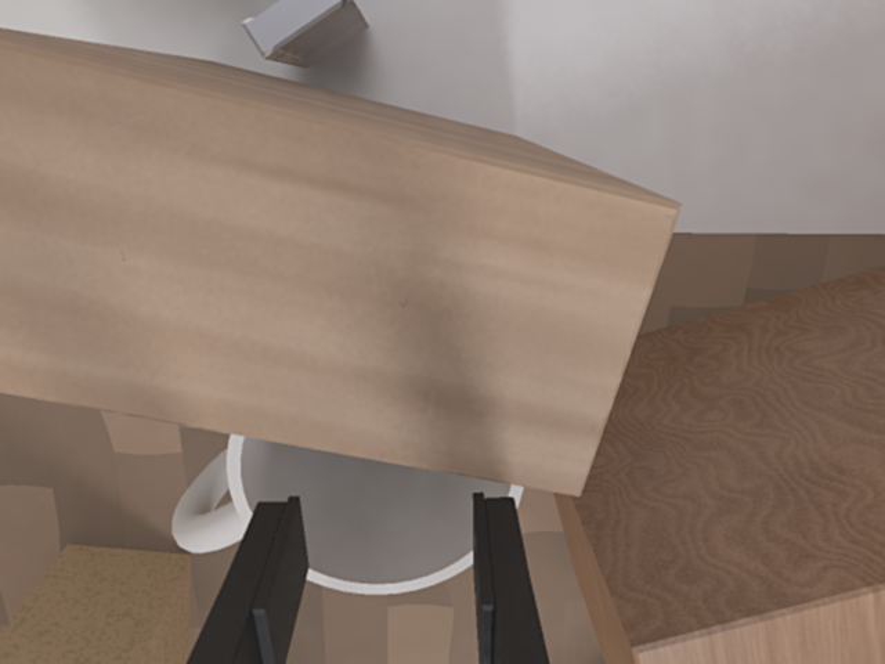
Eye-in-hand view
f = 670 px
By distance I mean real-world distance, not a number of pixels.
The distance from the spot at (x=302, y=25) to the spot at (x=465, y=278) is 0.084 m.
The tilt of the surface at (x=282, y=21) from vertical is 90°.
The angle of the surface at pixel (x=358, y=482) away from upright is 1°.
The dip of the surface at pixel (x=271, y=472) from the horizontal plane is 89°.
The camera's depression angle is 70°.
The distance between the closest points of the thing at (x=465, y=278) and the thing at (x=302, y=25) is 0.004 m.
